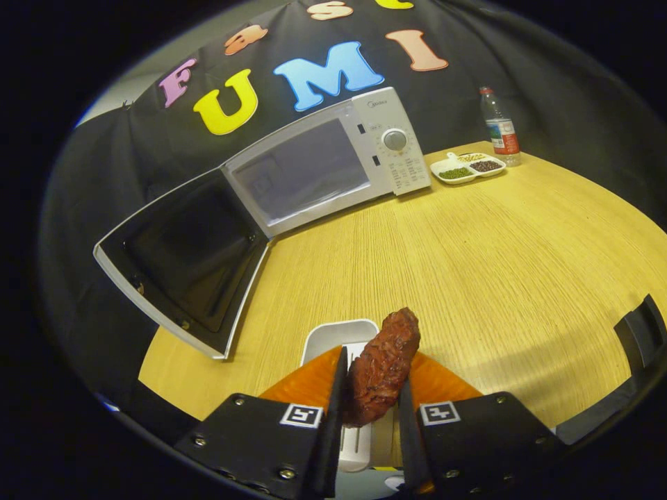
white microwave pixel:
[337, 160]
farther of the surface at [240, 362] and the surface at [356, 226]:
the surface at [356, 226]
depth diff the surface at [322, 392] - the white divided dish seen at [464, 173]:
-29.5 centimetres
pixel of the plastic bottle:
[499, 126]
